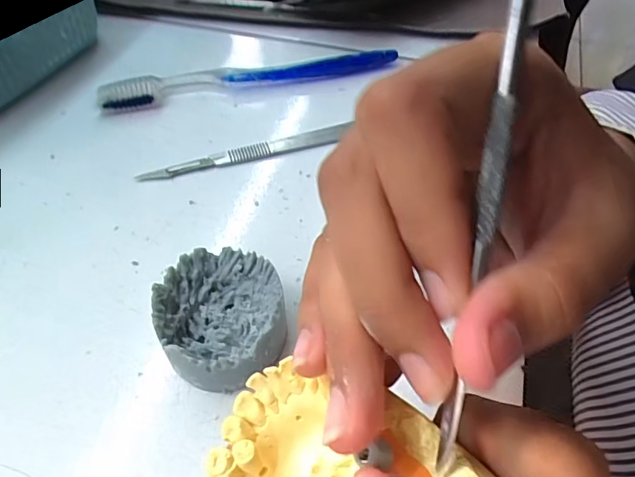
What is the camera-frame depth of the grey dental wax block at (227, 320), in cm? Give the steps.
Opposite edges: (225, 247), (224, 393)
Physical size parallel to the image plane ≈ 5.8 cm
Size in pixels = √((225 - 224)² + (393 - 247)²) = 146 px
Focal length ≈ 490 px
Depth = focal length × physical size / size in pixels = 490 × 5.8 / 146 = 19.5 cm
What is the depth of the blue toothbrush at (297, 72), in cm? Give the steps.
Opposite edges: (96, 99), (396, 51)
Physical size parallel to the image plane ≈ 19.3 cm
Size in pixels = √((396 - 96)² + (99 - 51)²) = 304 px
Depth = focal length × physical size / size in pixels = 490 × 19.3 / 304 = 31.1 cm
